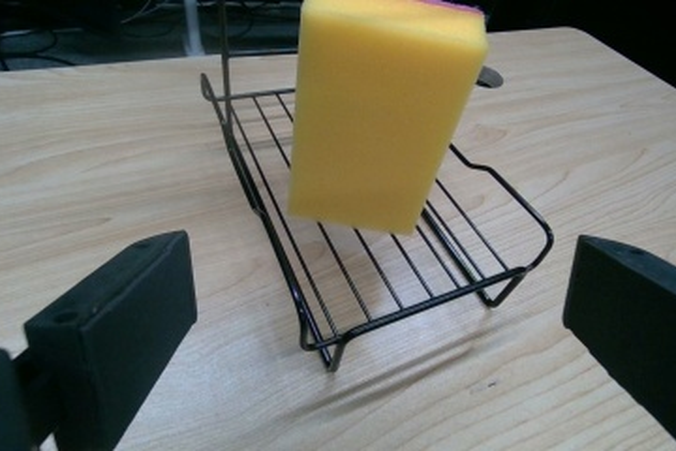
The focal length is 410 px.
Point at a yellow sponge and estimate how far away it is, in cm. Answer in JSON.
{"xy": [391, 51], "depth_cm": 15.0}
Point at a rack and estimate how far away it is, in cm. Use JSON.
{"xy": [367, 277], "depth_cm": 24.7}
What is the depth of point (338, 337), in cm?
17.7
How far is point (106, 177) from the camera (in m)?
0.264
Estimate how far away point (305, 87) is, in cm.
16.2
